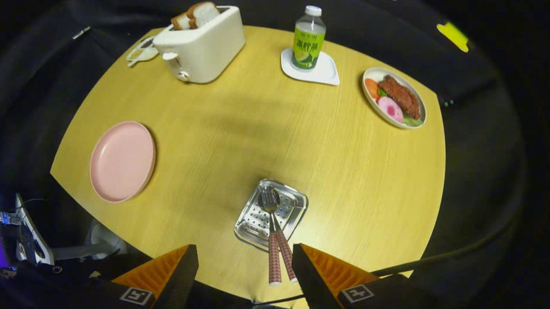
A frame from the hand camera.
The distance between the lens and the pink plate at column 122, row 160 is 34.7 cm.
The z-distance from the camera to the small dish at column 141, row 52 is 46.1 cm.
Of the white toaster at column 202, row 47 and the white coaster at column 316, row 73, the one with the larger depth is the white coaster.
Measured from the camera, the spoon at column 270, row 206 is 30.2 cm away.
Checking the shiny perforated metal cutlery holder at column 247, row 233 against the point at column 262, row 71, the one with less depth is the shiny perforated metal cutlery holder at column 247, row 233.
